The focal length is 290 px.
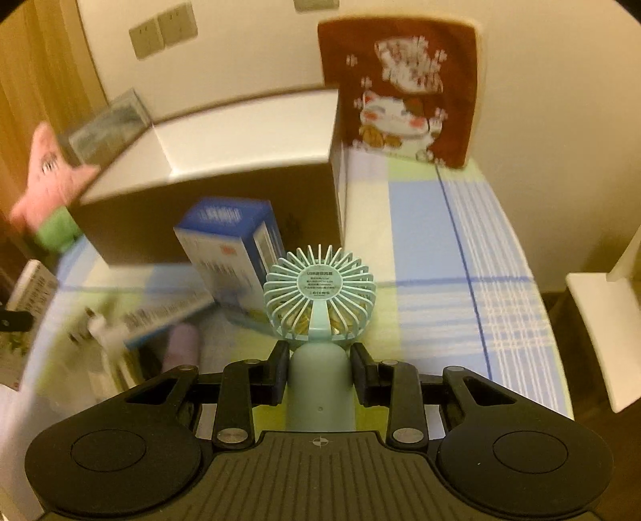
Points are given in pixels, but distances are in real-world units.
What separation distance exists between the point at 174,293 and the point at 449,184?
37.9cm

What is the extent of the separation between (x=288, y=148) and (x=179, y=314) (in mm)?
329

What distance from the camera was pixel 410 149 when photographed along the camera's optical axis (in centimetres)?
40.5

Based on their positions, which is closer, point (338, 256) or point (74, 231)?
point (338, 256)

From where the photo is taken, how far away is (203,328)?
28.0 cm

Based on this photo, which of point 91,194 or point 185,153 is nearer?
point 91,194

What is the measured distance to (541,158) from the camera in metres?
0.573

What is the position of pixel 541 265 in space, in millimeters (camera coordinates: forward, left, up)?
(859, -800, 40)

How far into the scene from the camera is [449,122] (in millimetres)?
340

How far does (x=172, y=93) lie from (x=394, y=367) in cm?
73.6

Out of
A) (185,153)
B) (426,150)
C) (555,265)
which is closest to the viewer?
(426,150)

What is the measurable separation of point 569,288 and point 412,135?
63.3 centimetres

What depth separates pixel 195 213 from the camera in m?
0.204

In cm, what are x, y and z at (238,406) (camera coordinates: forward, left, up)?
(6.9, 2.0, -3.3)

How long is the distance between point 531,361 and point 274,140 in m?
0.462

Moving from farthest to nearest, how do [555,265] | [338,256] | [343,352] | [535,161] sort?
1. [555,265]
2. [535,161]
3. [338,256]
4. [343,352]

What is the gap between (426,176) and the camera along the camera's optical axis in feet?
1.277

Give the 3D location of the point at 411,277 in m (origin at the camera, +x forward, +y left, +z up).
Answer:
(0.285, -0.090, -0.001)

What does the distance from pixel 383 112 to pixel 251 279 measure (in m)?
0.332

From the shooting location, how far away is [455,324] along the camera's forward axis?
245mm

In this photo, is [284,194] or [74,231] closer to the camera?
[284,194]

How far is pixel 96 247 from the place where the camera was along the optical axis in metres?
0.329

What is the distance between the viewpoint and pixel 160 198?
10.07 inches
